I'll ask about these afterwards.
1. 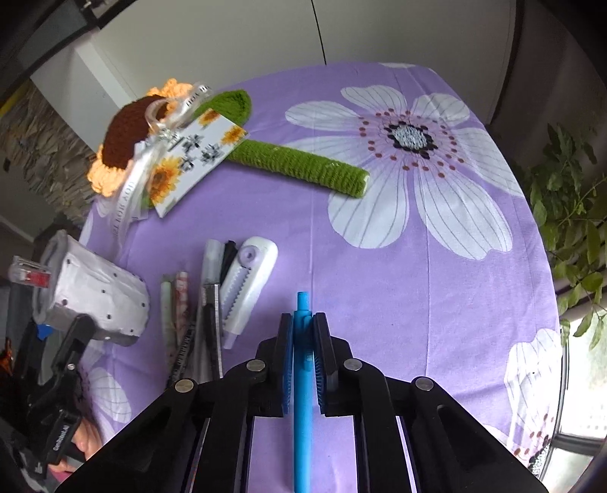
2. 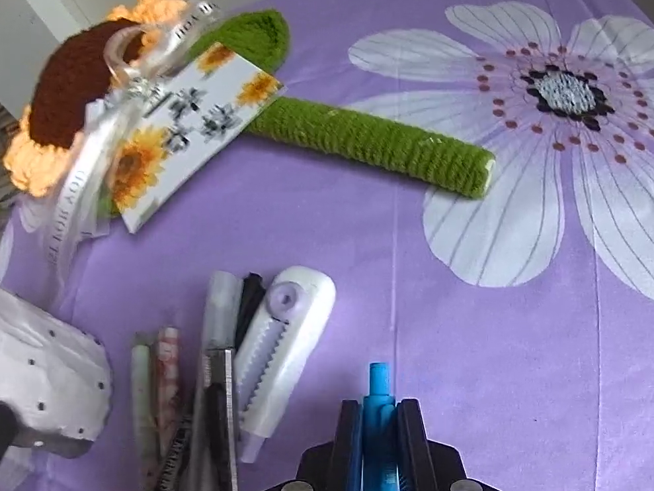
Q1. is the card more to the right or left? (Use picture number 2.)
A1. left

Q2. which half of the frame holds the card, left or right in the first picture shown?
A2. left

